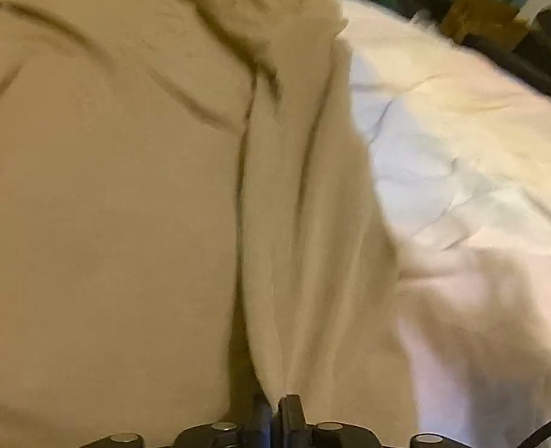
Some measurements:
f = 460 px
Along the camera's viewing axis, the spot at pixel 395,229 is 30 centimetres out.
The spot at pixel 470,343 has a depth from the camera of 26 centimetres.
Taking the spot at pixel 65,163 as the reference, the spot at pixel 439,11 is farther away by 150 centimetres.
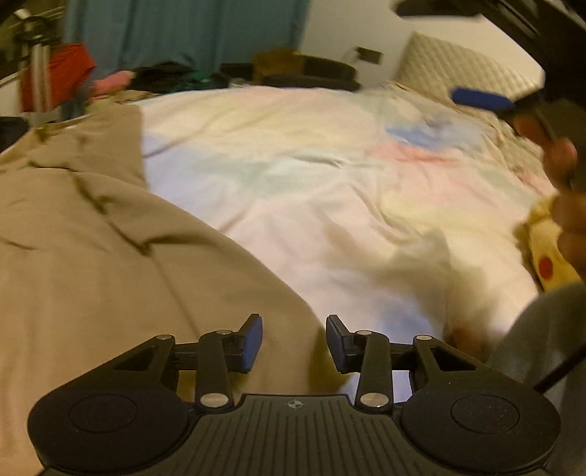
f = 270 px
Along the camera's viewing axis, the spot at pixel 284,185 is 31 centimetres out.
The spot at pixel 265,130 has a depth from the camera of 47 centimetres.
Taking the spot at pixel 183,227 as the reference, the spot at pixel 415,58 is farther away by 84 centimetres.
